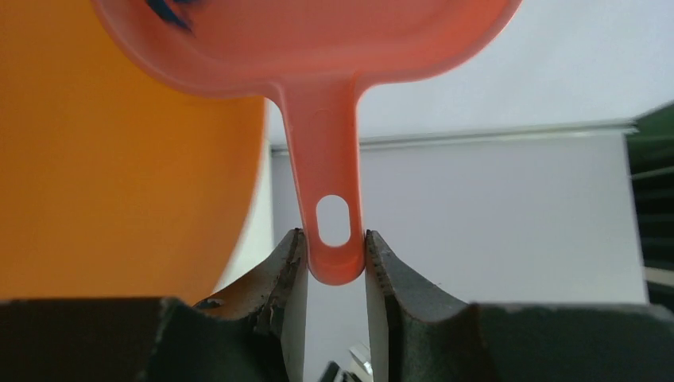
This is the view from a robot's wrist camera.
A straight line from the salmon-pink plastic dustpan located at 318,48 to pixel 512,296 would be 78.8 centimeters long.
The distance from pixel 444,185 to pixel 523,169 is 18.5 centimeters.
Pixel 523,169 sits 79.1 centimeters from the camera.
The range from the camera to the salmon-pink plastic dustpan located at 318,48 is 11.6 centimeters.
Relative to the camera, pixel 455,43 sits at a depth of 11.3 centimeters.
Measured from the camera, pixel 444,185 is 79.6 centimeters away.
